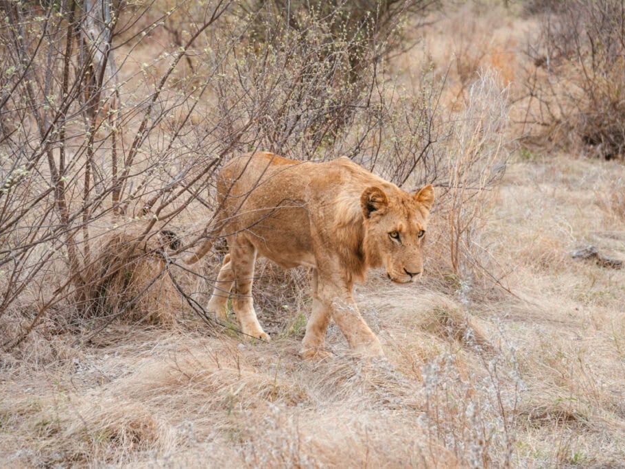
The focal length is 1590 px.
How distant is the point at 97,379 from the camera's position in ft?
29.8

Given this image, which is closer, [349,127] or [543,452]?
[543,452]

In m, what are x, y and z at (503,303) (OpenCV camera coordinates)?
(1.53, 0.55, 12.76)

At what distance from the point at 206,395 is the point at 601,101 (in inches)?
640

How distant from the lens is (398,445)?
22.0 feet

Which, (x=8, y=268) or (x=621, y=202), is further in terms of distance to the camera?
(x=621, y=202)

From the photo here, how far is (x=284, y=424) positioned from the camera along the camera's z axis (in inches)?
276

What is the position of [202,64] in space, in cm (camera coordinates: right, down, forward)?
(-80, -125, 1166)

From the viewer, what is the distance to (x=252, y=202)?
10.4 metres

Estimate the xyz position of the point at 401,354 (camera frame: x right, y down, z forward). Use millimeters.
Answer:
(518, 703, 9301)

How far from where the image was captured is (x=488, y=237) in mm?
15511

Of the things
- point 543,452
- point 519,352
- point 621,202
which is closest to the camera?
point 543,452

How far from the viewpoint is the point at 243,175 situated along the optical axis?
34.9 ft

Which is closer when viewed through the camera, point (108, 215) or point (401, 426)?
point (401, 426)

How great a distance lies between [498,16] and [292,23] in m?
27.6

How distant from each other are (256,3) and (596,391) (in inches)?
560

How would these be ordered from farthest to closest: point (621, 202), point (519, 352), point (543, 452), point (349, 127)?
point (621, 202), point (349, 127), point (519, 352), point (543, 452)

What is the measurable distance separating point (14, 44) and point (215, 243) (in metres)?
3.56

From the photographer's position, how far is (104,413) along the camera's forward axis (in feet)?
25.3

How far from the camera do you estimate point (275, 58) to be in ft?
40.2

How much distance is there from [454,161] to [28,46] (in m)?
4.84

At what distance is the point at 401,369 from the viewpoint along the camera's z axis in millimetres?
9043

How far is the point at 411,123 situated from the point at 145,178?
566 cm
